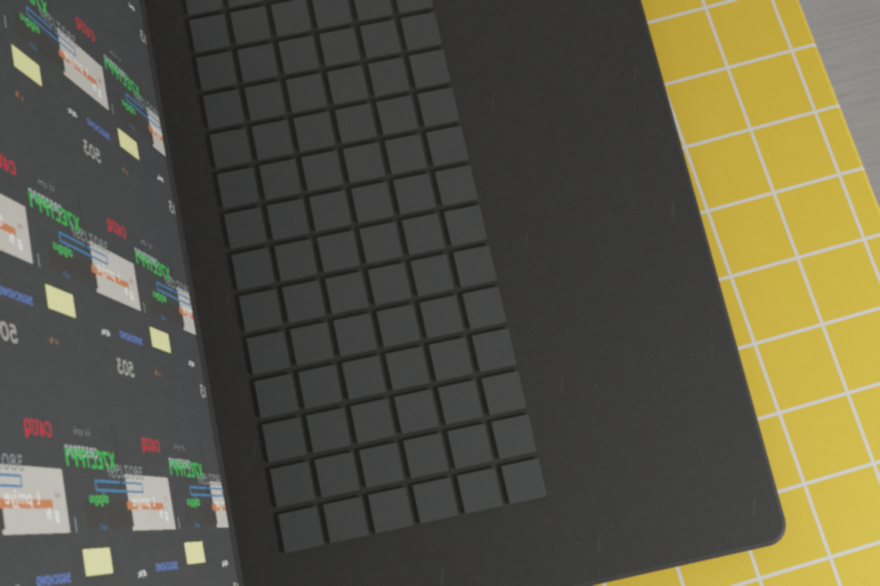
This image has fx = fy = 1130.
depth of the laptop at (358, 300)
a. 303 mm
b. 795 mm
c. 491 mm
c
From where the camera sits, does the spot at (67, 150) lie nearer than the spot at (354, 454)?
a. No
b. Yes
b
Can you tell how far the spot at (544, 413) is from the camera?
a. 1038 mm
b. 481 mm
b
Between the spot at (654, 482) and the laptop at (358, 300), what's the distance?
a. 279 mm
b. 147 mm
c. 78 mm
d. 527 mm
b
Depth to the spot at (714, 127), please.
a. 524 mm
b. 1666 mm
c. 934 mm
a
